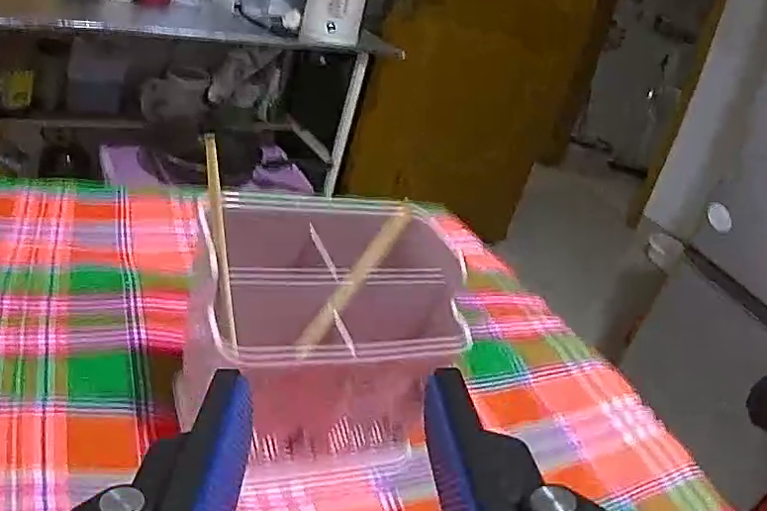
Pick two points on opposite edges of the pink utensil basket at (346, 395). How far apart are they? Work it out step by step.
Physical span ≈ 16.0 cm
Edge pixels: (315, 463), (333, 200)
Span in the image = √((333 − 315)² + (463 − 200)²) = 264 px
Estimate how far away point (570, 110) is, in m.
3.41
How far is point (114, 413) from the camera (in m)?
0.35
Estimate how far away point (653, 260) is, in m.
2.59
